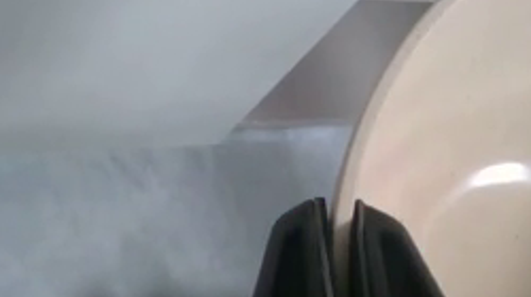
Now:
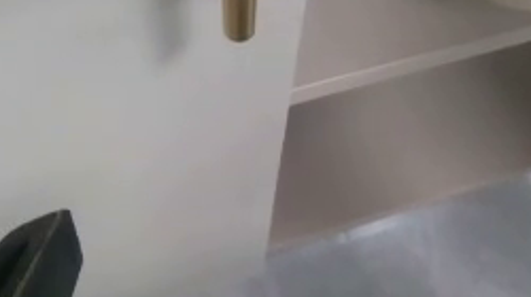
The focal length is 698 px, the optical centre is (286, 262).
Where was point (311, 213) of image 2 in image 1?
[273, 102]
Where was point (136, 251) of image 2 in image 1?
[151, 87]
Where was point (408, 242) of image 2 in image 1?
[336, 153]
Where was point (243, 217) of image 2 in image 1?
[251, 84]
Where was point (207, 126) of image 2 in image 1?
out of view
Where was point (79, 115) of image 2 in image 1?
out of view
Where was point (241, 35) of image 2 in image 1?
out of view
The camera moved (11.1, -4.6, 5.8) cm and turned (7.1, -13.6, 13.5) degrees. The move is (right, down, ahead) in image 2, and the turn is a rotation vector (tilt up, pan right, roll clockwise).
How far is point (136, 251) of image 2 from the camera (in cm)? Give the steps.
In image 1: (151, 87)
Lens distortion: small
Without the rotation = (151, 87) rotated by (-7.1, 13.6, -13.5) degrees = (293, 195)
Parallax in x = 293 − 136 = 157 px
Pixels from centre = 293 − 286 = 7 px
Depth = (focal length × move right − pixels from centre × move ahead) / parallax = (698 × 11.1 − 7 × 5.8) / 157 = (7747.8 − 40.6) / 157 = 7707.2 / 157 = 49.1 cm
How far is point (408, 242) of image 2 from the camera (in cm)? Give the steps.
In image 1: (336, 153)
Lens distortion: small
Without the rotation = (336, 153) rotated by (-7.1, 13.6, -13.5) degrees = (488, 208)
Parallax in x = 488 − 408 = 80 px
Pixels from centre = 488 − 286 = 202 px
Depth = (focal length × move right − pixels from centre × move ahead) / parallax = (698 × 11.1 − 202 × 5.8) / 80 = (7747.8 − 1171.6) / 80 = 6576.2 / 80 = 82.2 cm
